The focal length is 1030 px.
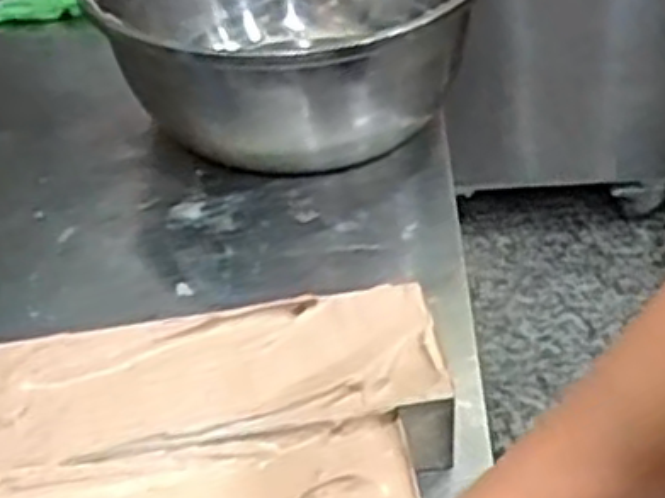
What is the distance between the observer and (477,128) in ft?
6.178

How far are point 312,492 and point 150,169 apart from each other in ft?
1.371

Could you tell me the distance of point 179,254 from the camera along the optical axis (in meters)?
0.788

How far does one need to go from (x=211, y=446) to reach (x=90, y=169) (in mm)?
407

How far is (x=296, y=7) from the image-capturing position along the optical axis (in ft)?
3.292

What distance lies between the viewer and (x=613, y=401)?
0.388 meters

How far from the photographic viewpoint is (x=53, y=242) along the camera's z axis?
0.817m

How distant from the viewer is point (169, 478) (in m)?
0.548

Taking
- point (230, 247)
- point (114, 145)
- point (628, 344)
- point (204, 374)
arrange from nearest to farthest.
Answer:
1. point (628, 344)
2. point (204, 374)
3. point (230, 247)
4. point (114, 145)

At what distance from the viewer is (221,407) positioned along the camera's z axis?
1.908 ft

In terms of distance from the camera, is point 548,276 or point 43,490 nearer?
point 43,490

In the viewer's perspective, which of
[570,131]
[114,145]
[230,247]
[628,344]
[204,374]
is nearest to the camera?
[628,344]

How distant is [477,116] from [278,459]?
4.576 feet

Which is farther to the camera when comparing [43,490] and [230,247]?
[230,247]

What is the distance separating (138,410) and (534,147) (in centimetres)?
145.5

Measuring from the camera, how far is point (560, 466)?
0.384 m

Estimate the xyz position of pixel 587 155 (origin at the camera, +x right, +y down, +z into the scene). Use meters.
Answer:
(0.491, -0.179, 1.942)

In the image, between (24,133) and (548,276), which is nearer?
(24,133)

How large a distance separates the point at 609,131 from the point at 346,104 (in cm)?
124.6

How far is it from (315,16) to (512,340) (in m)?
0.948

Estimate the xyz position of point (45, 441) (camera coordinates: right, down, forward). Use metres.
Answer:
(-0.157, 0.106, 0.581)

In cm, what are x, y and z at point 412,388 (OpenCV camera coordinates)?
(4.6, 7.9, 57.9)

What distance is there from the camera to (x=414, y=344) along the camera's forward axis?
0.608m
